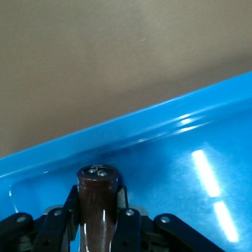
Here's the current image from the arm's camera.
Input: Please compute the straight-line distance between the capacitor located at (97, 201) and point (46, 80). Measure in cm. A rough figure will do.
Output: Somewhere around 10 cm.
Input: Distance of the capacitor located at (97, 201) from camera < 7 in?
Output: Yes.
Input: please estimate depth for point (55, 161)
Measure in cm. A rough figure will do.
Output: The camera is 13 cm from point (55, 161).
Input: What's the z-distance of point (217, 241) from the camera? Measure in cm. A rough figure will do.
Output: That's 16 cm.
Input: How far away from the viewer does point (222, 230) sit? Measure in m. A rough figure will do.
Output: Close to 0.16 m.
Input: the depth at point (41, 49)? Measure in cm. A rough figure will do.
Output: It's roughly 15 cm from the lens.
